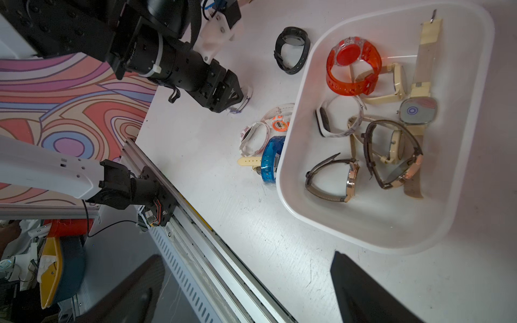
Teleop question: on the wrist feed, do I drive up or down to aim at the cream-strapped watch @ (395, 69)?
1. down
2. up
2. up
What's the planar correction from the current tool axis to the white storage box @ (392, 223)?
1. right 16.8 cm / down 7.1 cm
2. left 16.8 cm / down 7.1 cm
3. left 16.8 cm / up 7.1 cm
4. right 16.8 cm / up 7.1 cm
1. right 16.8 cm / down 7.1 cm
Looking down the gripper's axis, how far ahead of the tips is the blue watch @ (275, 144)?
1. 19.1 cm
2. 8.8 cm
1. 19.1 cm
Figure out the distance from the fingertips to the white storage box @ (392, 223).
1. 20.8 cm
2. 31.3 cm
1. 20.8 cm
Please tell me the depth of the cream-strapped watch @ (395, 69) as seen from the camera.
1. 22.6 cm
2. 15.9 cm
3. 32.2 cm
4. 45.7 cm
1. 22.6 cm
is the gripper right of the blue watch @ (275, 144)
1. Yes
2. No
2. No
